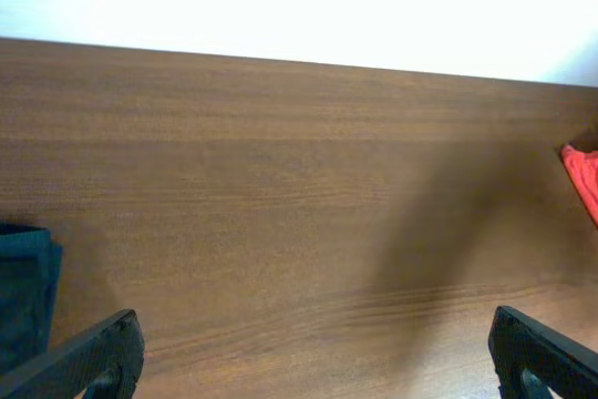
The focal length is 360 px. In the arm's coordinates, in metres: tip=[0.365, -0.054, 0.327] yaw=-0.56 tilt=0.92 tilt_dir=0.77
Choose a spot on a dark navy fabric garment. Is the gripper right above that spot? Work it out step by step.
Dark navy fabric garment: pixel (11, 253)
Going straight down, the gripper lands at: (224, 353)
Gap right in the image ≈ -0.202 m
Gap up in the image ≈ 0.079 m
Image right, in the arm's axes = (cos(yaw), sin(yaw)) = (cos(-0.56), sin(-0.56)) = (0.847, -0.531)
Image up, in the arm's axes = (-sin(yaw), cos(yaw)) = (0.531, 0.847)
Move = gap right × image right + gap up × image up = -0.202 × (0.847, -0.531) + 0.079 × (0.531, 0.847) = (-0.129, 0.174) m
Target = tip + move = (0.365, -0.054) + (-0.129, 0.174) = (0.236, 0.120) m
Length of the move = √((-0.129)² + 0.174²) = 0.217 m
Lined up (within 0.02 m)? 0.217 ≥ 0.02, so no
